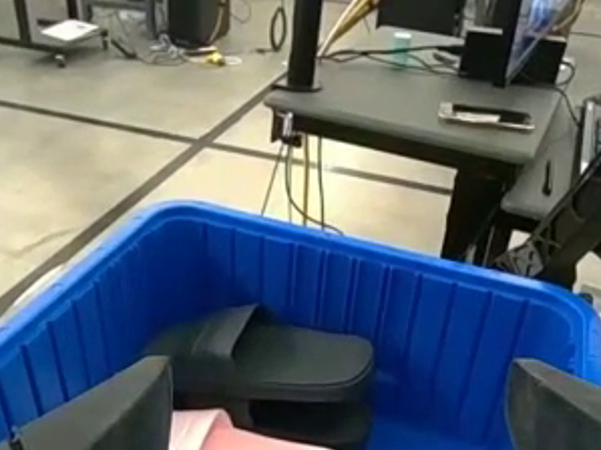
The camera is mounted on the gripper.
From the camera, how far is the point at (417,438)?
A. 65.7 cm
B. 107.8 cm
A
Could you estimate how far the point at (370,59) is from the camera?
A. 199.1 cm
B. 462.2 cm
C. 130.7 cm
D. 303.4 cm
C
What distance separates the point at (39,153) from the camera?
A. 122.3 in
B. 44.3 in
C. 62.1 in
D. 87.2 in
A
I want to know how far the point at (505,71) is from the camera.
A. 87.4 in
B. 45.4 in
B
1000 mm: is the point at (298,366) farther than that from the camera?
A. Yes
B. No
B
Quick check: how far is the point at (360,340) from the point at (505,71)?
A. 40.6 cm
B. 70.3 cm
B
